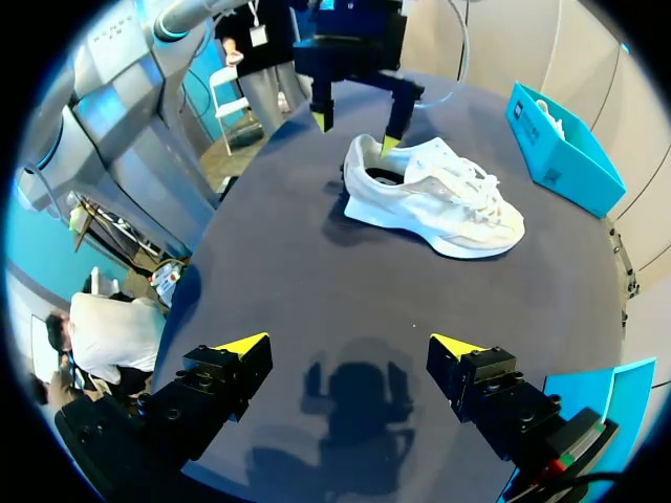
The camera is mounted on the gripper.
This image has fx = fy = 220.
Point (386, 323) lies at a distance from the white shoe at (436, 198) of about 6.6 inches.
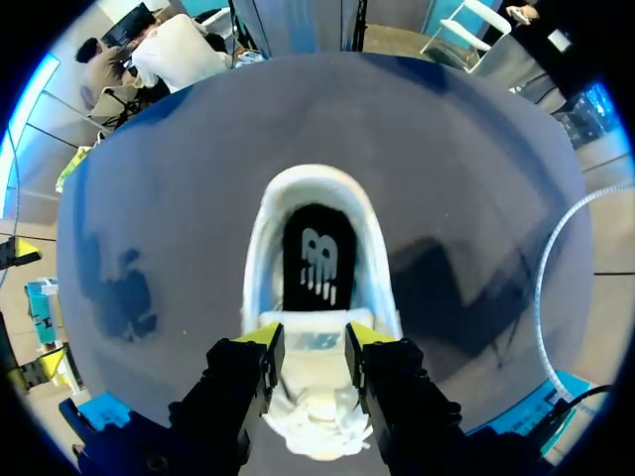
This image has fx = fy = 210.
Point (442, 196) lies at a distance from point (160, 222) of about 13.8 inches.
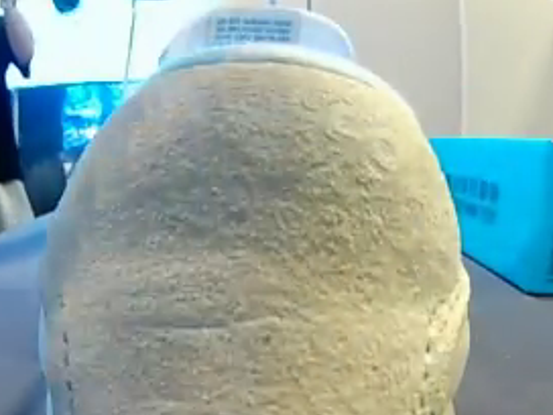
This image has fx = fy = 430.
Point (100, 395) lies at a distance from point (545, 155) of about 15.2 inches.
